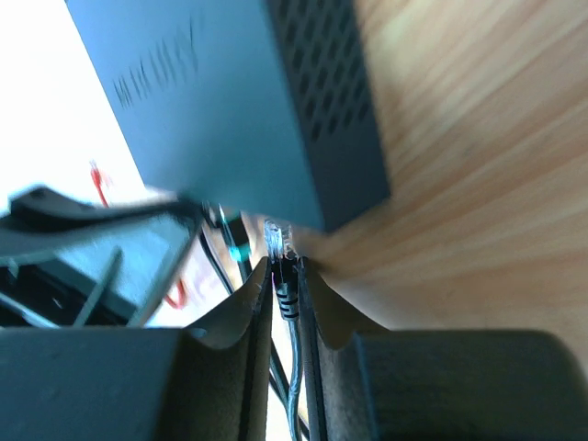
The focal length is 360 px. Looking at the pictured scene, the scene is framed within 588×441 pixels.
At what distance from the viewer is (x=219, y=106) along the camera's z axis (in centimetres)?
10.6

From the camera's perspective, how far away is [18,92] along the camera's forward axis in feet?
1.564

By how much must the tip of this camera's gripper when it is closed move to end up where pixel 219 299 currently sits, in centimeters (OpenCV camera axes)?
(-5.6, 4.4, 13.8)

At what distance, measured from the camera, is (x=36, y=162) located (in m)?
0.622

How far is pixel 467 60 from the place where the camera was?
6.6 cm

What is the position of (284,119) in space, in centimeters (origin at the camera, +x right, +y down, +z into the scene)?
(-0.1, -2.3, 8.2)

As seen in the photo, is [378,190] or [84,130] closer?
[378,190]

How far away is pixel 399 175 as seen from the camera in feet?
0.297

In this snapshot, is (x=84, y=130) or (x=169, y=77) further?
(x=84, y=130)

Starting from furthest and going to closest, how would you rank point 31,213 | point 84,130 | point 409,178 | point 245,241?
point 84,130 > point 31,213 > point 245,241 > point 409,178

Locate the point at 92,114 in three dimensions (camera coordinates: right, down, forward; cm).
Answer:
(-21.2, -11.2, 37.8)

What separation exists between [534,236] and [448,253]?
0.021m

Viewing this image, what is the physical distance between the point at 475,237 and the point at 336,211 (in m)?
0.032

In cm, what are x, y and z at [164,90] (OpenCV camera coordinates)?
(-4.6, -4.8, 13.1)

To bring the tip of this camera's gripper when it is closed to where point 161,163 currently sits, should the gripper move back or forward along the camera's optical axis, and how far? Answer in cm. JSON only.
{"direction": "forward", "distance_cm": 1.8}

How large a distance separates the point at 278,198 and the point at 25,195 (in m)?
0.176

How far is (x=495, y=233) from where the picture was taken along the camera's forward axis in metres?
0.076

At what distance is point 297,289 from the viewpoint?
14.5cm

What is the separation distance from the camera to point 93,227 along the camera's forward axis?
0.529 feet

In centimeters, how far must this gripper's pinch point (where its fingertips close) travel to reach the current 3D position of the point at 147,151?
9.2

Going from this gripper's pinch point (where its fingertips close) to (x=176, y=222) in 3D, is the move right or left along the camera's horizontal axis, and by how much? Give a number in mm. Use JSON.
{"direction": "left", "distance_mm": 46}

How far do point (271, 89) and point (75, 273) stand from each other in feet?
0.465

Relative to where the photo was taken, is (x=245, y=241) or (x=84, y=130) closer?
(x=245, y=241)

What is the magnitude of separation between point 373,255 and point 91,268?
13.0 cm

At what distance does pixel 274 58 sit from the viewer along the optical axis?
0.248 ft

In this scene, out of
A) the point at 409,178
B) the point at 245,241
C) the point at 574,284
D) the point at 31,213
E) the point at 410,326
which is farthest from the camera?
the point at 31,213
